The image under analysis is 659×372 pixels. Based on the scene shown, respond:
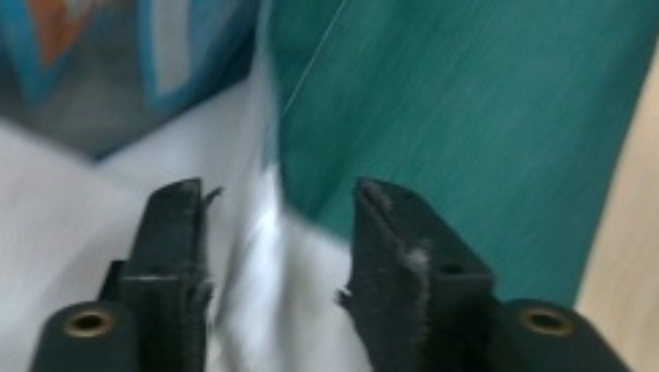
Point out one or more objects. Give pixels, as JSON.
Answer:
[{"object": "green panel", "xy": [473, 50]}]

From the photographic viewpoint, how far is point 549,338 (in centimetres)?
6.9

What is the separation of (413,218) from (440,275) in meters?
0.016

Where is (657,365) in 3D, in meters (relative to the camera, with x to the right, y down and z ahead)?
(0.080, 0.045, 0.161)

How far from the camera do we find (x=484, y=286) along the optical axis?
76mm

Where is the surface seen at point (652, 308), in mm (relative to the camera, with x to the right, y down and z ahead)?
(82, 32, 167)

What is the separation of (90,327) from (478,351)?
0.048 metres

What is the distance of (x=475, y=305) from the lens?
2.99 inches

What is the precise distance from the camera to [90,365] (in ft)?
0.190

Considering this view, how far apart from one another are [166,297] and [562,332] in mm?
46

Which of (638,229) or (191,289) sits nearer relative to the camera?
(191,289)

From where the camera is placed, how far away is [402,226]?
8.7cm

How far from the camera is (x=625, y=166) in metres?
0.186

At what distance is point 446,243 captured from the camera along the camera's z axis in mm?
83

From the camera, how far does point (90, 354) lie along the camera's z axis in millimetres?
59
